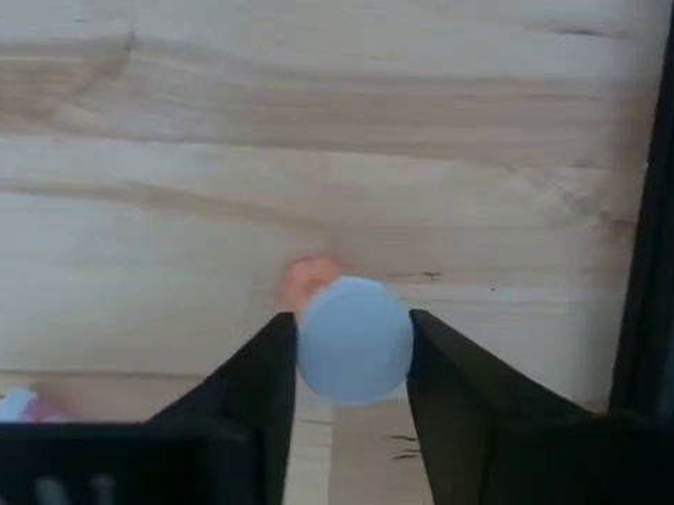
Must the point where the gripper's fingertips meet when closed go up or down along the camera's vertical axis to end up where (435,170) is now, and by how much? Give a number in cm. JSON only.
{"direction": "up", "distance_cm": 4.7}

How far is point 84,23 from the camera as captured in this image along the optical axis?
0.132m

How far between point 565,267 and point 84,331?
167mm

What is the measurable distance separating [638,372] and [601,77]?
0.341ft

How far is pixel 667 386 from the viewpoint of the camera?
16.5 centimetres

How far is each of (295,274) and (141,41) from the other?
0.087 meters

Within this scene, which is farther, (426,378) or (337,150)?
(337,150)

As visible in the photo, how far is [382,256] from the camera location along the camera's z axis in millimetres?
157

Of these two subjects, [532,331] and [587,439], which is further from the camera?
[532,331]

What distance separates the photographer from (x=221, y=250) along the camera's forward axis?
0.149m

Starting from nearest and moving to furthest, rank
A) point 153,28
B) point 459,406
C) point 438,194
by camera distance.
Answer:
point 459,406 → point 153,28 → point 438,194

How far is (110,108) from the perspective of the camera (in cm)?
13.7

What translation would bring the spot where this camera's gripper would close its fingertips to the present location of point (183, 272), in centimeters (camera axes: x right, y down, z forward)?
(-5.3, -1.3, 3.9)

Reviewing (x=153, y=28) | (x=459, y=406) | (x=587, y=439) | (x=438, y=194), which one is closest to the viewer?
(x=587, y=439)

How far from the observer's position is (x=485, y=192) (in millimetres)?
159

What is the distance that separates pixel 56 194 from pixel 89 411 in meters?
0.075

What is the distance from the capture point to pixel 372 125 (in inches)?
5.89

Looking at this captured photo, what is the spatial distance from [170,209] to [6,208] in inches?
2.03

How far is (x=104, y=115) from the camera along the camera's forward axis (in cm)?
13.7

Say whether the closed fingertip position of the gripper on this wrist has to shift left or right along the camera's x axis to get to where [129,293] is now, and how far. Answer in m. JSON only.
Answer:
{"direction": "left", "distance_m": 0.071}

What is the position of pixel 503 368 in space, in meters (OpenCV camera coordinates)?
(0.028, 0.019, 0.079)

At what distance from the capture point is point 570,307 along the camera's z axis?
0.560ft

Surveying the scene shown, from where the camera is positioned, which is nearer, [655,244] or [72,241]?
[72,241]

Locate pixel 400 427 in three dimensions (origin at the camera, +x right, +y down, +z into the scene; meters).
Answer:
(0.023, 0.064, 0.169)

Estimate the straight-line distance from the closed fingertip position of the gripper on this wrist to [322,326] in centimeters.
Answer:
1.3

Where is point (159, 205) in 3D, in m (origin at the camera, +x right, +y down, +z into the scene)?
(-0.057, -0.015, 0.144)
